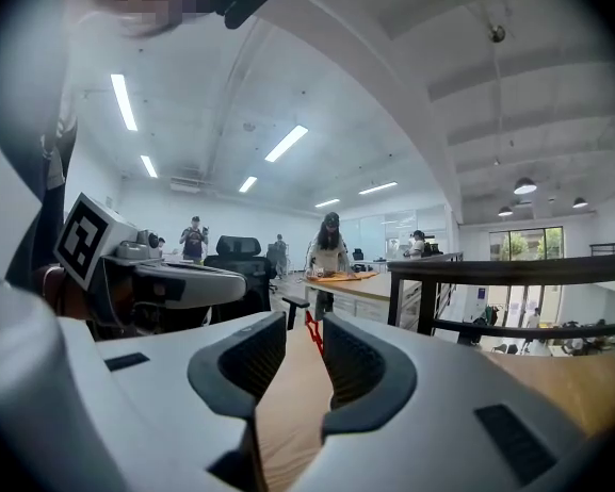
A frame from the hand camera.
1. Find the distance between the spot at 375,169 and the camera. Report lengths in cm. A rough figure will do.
522 centimeters
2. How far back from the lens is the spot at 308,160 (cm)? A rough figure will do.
480 centimeters
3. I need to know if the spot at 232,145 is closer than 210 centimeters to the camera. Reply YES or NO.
NO
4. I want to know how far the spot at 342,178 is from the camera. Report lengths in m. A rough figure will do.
6.07 meters
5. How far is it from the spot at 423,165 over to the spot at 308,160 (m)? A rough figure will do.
4.03 meters
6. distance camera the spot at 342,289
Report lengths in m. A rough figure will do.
1.43 meters
